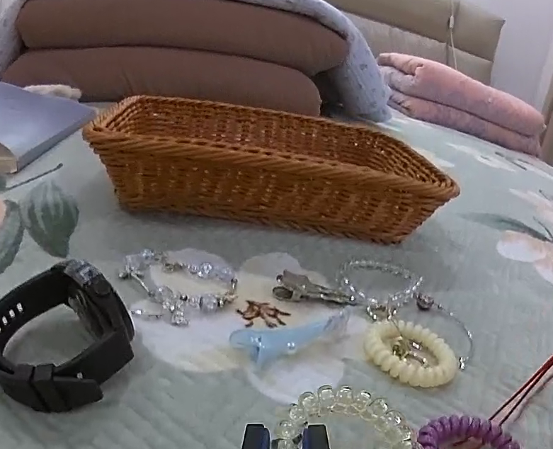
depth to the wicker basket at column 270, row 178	31.0 centimetres.
